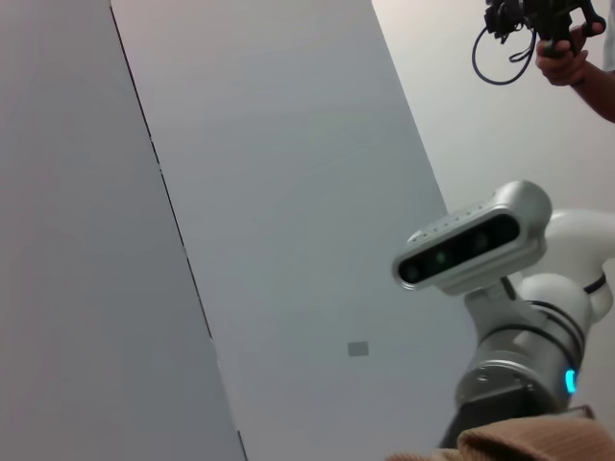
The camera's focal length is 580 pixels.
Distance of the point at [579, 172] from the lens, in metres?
1.548 metres

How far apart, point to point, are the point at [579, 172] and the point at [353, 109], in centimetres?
86.4 centimetres

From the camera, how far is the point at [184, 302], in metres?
0.845 metres

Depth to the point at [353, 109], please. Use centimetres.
97.3 centimetres

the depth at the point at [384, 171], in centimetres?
96.0 centimetres

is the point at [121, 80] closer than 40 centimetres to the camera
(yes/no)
no

